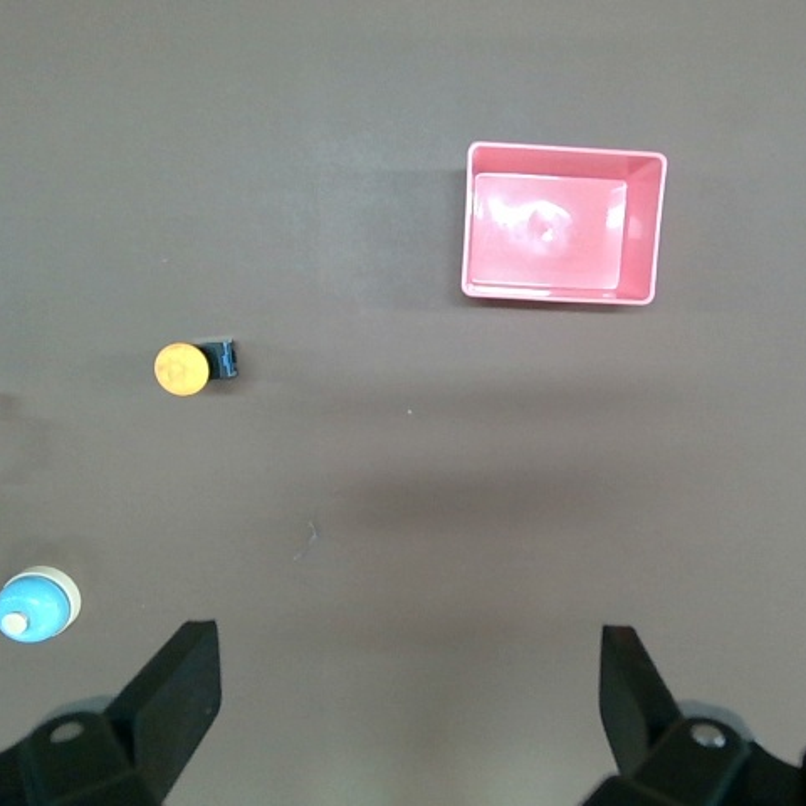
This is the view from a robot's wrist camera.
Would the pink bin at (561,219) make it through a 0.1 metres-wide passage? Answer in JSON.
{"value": false}
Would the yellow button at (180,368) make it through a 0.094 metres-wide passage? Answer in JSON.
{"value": true}
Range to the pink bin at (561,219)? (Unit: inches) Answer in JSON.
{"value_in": 21.3}
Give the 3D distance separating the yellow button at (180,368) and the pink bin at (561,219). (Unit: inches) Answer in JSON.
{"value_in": 12.7}
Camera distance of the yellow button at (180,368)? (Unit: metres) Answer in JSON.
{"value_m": 0.472}
